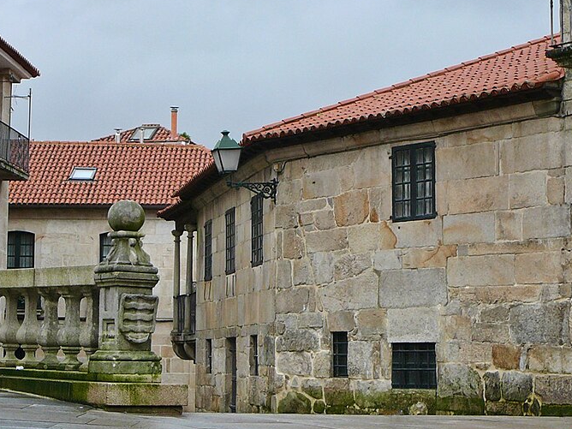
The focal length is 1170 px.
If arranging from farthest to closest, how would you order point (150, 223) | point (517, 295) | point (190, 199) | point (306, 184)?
point (150, 223) → point (190, 199) → point (306, 184) → point (517, 295)

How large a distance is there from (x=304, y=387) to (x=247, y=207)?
4.02m

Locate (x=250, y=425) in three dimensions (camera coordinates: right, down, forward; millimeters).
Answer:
(-284, 1682, 9334)

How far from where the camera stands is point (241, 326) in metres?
20.9

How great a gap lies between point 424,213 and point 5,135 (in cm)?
1699

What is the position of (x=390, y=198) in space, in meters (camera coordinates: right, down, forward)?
(1.46, -0.23, 16.46)

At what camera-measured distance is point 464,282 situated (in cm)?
1548

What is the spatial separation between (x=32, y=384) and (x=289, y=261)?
338 inches

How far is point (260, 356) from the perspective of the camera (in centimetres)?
1913

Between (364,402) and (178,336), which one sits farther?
(178,336)

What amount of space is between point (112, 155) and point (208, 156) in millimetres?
3484

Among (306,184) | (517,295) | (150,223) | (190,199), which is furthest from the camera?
(150,223)

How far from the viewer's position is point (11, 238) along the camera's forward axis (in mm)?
38792

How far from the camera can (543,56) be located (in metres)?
16.7

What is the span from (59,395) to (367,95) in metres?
10.5

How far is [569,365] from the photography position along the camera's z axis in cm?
1429

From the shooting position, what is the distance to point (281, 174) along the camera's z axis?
18324mm

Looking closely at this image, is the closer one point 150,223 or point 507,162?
point 507,162

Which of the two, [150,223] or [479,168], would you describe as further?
[150,223]

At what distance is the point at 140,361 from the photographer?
30.0ft

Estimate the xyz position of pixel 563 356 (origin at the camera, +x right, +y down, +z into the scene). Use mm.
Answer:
(3386, 1738, 14353)

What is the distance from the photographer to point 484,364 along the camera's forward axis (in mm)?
15224

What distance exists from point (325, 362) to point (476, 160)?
3938 millimetres
